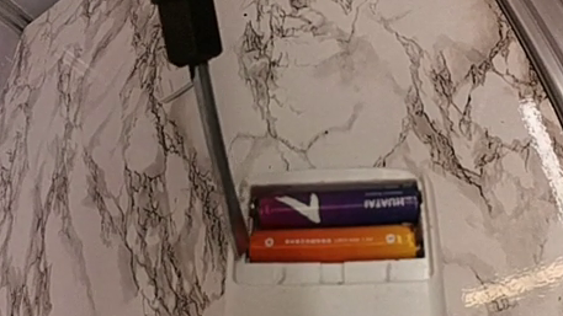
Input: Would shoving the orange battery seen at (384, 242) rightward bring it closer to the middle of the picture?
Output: no
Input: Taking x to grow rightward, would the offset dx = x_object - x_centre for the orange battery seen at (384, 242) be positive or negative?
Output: positive
